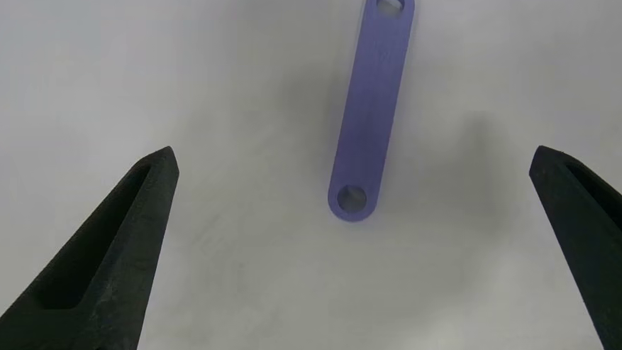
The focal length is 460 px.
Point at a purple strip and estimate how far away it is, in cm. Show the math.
Pixel: (382, 43)
Endpoints: (347, 96), (395, 106)
Apparent span = √((395 − 347)² + (106 − 96)²) = 49 px
Real span ≈ 1.7 cm
Depth = focal length × real span ÷ apparent span = 460 × 1.7 ÷ 49 = 16.0 cm
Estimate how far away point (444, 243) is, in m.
0.167
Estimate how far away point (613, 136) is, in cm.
16.6
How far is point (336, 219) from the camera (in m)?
0.169
